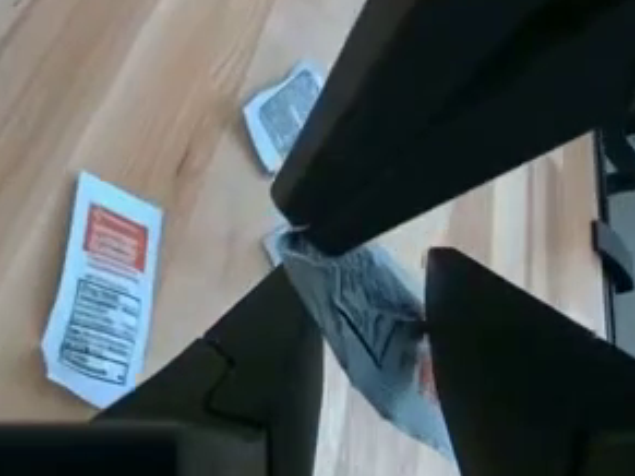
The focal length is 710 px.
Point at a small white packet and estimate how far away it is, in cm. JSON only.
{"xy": [99, 319], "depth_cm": 19.4}
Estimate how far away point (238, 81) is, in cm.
27.1
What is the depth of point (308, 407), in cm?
8.0
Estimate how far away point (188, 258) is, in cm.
22.5
